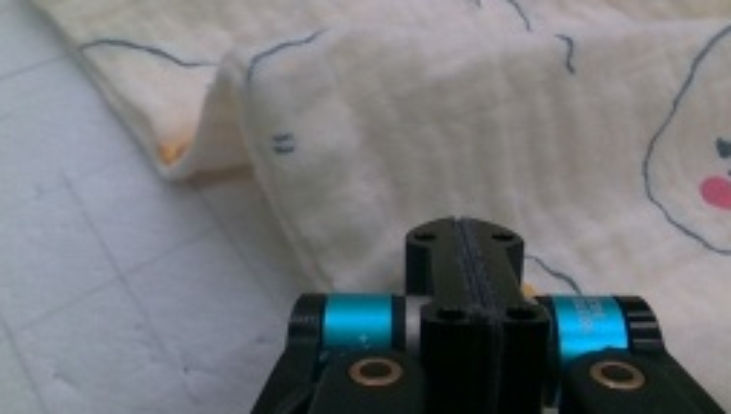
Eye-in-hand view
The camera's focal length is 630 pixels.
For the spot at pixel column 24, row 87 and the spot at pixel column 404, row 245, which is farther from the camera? the spot at pixel column 24, row 87
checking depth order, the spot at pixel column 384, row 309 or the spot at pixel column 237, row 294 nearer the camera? the spot at pixel column 384, row 309
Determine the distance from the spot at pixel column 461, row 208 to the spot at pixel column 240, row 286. 42 millimetres
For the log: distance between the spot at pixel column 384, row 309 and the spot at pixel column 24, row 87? 98 millimetres
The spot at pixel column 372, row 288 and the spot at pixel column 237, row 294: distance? 28 millimetres
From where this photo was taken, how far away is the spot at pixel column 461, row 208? 107 millimetres
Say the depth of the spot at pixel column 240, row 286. 113 millimetres
